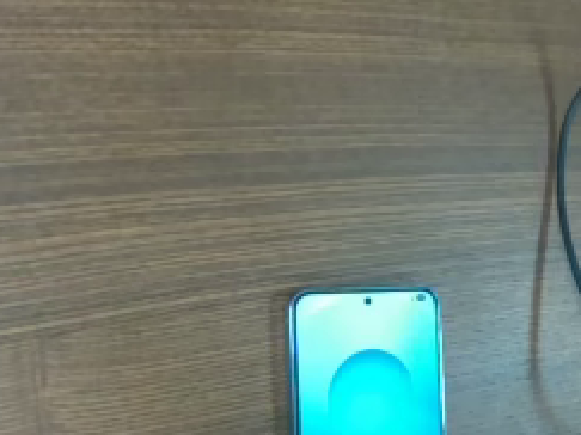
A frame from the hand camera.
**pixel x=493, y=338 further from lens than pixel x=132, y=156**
Yes

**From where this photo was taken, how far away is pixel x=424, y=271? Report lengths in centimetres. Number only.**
35.3

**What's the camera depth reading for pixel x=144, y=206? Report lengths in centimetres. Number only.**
31.0

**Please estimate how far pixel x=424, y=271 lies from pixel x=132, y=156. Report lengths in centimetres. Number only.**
13.9

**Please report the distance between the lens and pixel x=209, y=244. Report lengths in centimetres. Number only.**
31.8

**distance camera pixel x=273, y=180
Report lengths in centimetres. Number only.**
33.2

